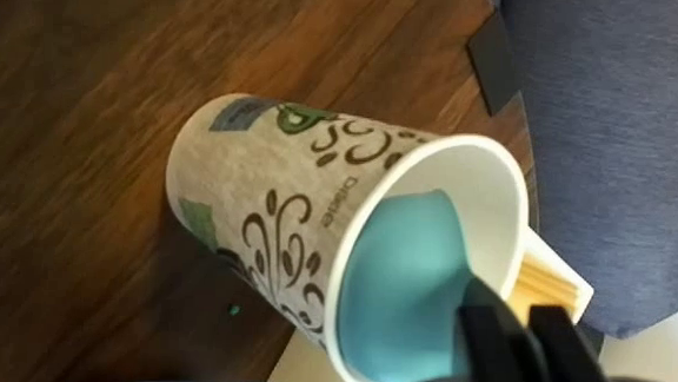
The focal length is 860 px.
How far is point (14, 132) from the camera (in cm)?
27.8
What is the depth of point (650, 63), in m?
1.320
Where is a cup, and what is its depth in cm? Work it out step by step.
Position in the image: (284, 170)
Edge pixels: (262, 295), (421, 131)
Size in pixels = √((421 − 262)² + (295 − 131)²) = 228 px
True size ≈ 7.2 cm
Depth = focal length × true size / size in pixels = 860 × 7.2 / 228 = 27.2 cm
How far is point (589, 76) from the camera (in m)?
1.354
